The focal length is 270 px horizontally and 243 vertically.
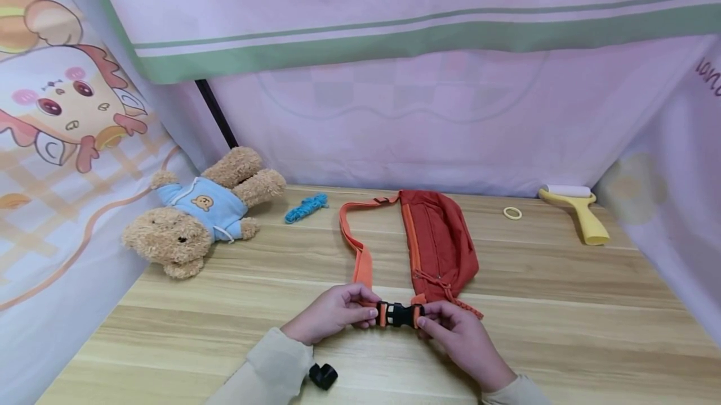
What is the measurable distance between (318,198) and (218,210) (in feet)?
0.71

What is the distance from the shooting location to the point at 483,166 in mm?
709

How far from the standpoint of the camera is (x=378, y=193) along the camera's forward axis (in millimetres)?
711

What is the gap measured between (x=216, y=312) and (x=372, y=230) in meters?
0.35

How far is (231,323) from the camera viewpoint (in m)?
0.46

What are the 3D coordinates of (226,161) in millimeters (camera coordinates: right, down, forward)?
(-305, -99, 593)

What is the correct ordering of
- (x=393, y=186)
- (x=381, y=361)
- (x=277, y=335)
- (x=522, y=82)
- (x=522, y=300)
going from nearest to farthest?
(x=277, y=335) < (x=381, y=361) < (x=522, y=300) < (x=522, y=82) < (x=393, y=186)

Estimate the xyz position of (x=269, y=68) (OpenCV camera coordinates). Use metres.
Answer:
(-0.188, -0.289, 0.526)

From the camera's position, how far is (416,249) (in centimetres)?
55.9

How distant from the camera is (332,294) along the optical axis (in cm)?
42.0

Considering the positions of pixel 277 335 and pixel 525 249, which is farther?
pixel 525 249

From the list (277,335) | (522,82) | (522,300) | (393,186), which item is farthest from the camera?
(393,186)

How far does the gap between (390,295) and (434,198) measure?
28.3 centimetres

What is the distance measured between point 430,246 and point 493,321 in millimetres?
180

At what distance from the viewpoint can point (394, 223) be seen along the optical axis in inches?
25.16

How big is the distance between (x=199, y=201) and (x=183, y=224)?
0.242 ft

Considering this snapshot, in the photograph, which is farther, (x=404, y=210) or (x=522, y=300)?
(x=404, y=210)

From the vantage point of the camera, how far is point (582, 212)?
61.4 cm

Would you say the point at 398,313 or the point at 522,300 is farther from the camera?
the point at 522,300

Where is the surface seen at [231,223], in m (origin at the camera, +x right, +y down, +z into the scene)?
(-0.286, 0.052, 0.573)

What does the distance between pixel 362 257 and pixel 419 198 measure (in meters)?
0.24

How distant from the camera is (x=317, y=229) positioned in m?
0.62

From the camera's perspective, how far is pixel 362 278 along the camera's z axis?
502 millimetres
